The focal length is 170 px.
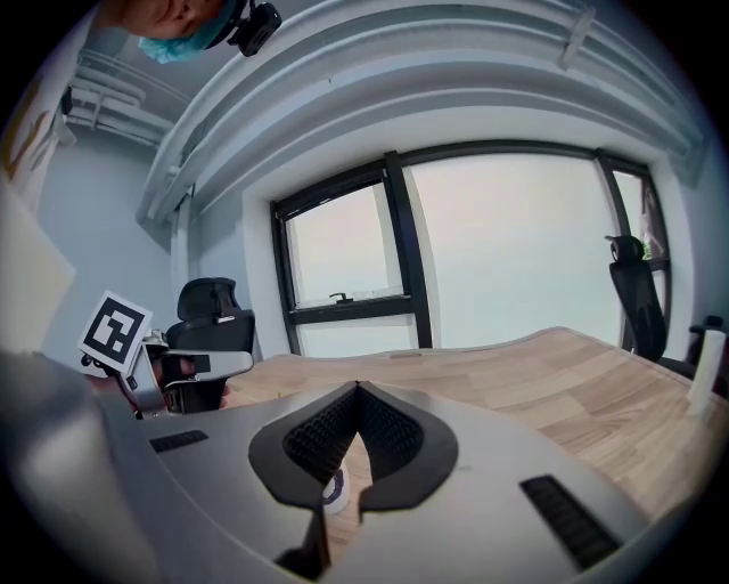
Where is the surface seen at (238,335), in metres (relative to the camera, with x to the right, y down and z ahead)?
(-0.639, 0.214, 0.762)

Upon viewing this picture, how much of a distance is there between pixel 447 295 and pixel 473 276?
18.0cm

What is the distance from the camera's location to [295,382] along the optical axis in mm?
519

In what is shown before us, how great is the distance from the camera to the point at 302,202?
3.439ft

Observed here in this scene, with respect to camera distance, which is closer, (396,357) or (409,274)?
(396,357)

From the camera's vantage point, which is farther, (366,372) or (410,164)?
(410,164)

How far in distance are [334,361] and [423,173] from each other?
1.109m

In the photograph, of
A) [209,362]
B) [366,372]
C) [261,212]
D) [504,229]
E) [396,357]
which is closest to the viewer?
[209,362]

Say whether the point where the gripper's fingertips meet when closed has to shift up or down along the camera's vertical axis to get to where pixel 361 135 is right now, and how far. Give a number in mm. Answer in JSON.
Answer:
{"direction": "up", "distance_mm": 836}

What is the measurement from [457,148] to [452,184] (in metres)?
0.220

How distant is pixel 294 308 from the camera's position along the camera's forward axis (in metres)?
1.148

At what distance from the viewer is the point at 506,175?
0.714m

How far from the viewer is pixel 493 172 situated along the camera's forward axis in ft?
2.421

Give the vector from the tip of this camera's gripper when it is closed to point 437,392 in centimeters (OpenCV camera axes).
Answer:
(18.4, 18.0, 25.1)

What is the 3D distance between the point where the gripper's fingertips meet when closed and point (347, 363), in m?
0.564

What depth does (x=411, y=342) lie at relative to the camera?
0.963 meters

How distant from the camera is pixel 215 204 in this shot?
1.001m

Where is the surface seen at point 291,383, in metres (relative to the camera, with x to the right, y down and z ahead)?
(-0.239, 0.297, 0.512)

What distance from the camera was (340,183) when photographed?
959 millimetres

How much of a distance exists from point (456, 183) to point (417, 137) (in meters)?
0.333

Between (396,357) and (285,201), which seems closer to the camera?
(396,357)

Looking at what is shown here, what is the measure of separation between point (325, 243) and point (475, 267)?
36.09 inches

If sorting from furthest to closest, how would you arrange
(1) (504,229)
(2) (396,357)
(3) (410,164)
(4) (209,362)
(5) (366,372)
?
1. (3) (410,164)
2. (1) (504,229)
3. (2) (396,357)
4. (5) (366,372)
5. (4) (209,362)

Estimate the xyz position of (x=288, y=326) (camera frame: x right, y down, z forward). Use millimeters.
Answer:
(-511, 224, 1121)

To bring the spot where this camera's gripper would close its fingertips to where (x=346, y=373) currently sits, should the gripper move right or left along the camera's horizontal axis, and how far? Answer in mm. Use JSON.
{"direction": "left", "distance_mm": 48}

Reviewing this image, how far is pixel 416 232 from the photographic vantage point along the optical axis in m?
0.832

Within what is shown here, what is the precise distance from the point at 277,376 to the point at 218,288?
1.538ft
